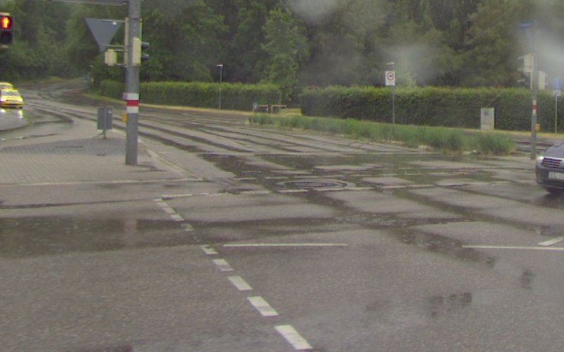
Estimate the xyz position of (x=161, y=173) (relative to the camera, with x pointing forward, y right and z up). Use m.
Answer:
(13.89, -2.35, 0.08)

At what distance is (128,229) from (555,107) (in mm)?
33758

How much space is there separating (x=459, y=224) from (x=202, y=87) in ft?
222

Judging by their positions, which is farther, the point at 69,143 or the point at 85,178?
the point at 69,143

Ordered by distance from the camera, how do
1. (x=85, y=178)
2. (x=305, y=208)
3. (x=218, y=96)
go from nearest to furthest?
(x=305, y=208)
(x=85, y=178)
(x=218, y=96)

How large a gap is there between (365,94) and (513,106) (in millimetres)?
12791

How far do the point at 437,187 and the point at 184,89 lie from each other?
67.8 meters

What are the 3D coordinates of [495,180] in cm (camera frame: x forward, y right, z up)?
(1310, 412, -7)

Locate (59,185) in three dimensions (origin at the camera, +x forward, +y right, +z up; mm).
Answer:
(11734, -3631, -118)

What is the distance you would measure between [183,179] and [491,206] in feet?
18.7

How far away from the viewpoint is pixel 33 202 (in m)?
10.1

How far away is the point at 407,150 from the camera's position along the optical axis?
27.5 metres

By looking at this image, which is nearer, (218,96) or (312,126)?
(312,126)

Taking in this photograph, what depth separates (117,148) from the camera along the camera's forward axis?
18.9 m

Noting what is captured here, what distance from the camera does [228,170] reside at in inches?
586

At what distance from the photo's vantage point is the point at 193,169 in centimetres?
1473

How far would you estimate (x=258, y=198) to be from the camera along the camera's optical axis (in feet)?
35.7

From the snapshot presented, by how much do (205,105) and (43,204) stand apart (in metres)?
59.5

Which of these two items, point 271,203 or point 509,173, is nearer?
point 271,203

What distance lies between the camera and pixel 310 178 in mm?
13586

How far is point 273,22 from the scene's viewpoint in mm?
75902

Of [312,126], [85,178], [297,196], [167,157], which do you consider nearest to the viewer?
[297,196]

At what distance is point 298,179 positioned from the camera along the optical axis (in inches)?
523
